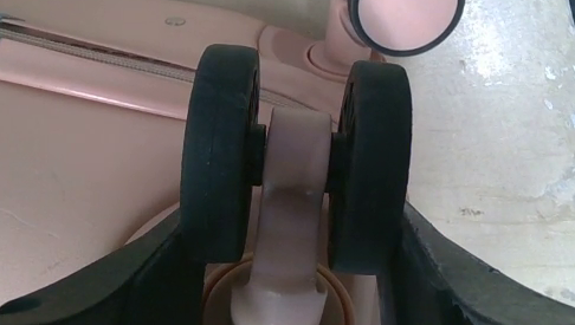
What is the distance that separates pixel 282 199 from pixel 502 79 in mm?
215

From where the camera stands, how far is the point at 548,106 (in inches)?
11.46

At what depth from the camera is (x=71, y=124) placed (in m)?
0.208

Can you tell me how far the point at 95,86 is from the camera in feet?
0.709

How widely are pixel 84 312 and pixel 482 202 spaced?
31.9 cm

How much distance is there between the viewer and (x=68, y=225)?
0.599ft

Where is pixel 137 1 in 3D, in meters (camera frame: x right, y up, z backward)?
(-0.087, 0.095, -0.300)

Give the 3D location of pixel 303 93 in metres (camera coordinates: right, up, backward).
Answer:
(0.007, 0.030, -0.222)

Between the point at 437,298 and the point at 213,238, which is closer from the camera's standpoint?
the point at 437,298

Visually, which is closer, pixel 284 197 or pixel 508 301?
pixel 508 301

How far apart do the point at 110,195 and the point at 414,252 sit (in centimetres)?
12.5

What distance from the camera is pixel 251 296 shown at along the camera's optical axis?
13.5cm

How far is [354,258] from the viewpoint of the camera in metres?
0.119

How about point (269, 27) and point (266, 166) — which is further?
point (269, 27)

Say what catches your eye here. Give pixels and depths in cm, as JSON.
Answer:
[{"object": "twin wheel", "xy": [224, 151], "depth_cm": 11.2}]

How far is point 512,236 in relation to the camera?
14.10 inches

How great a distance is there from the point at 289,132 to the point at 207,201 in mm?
25

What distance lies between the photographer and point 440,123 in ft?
1.035
